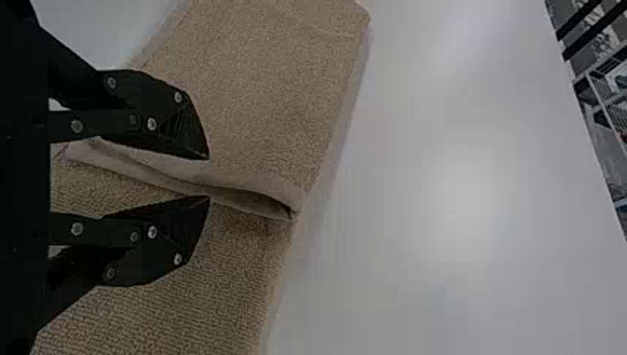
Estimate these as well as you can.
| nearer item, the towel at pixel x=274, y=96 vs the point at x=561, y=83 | the towel at pixel x=274, y=96 |
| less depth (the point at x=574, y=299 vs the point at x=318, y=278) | the point at x=318, y=278 |
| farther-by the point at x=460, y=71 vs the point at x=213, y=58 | 11.7 cm |
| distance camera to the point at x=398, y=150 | 31.8 cm |
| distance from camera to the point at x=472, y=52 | 45.2 cm |
